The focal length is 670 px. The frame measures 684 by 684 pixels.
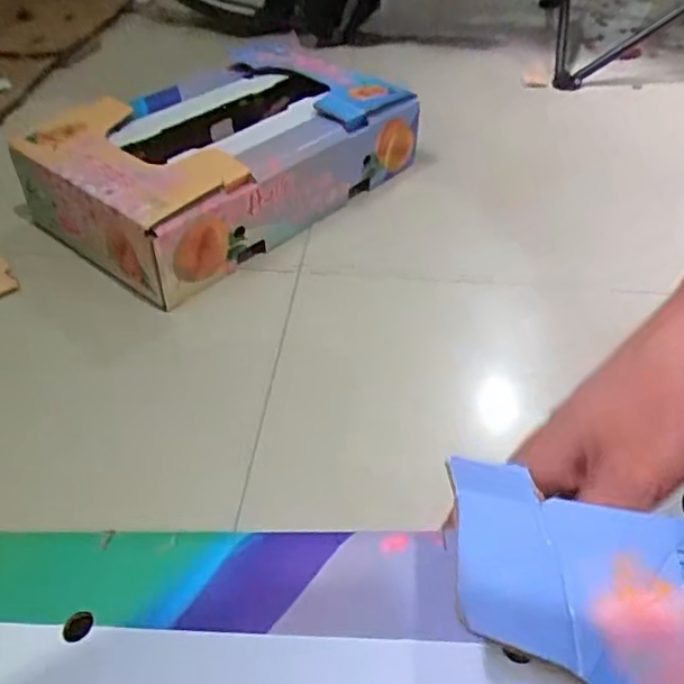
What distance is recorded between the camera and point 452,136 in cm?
104.3

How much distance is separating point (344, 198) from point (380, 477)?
0.346 meters

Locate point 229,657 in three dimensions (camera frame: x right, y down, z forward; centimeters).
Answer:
(-4.8, 13.4, 28.4)

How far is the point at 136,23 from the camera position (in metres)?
1.130

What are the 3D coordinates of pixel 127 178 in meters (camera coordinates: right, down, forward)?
(-0.206, -0.157, 0.642)

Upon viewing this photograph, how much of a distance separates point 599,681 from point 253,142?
60.2 cm

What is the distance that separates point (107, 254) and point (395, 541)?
0.469 m

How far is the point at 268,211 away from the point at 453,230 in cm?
44.9

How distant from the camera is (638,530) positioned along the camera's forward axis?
265mm

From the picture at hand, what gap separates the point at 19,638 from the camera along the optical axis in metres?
0.312

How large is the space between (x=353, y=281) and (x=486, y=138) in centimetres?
48.9

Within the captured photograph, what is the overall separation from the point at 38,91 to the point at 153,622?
3.210 feet

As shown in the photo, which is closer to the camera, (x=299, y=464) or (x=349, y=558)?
(x=349, y=558)

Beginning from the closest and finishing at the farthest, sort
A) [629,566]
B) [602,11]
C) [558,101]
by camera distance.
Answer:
[629,566] → [558,101] → [602,11]

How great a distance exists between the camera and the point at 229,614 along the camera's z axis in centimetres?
30.1

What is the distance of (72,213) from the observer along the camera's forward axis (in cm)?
66.6

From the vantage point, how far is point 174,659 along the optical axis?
288 millimetres

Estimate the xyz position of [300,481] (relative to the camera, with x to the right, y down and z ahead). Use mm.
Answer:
(-37, 123, 588)

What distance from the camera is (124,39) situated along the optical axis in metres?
1.158

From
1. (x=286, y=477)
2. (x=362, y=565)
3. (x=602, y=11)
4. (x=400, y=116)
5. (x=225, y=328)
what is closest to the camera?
(x=362, y=565)

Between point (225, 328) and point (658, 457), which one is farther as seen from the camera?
point (225, 328)

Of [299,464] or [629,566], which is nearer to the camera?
[629,566]

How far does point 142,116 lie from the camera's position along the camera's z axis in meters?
0.748
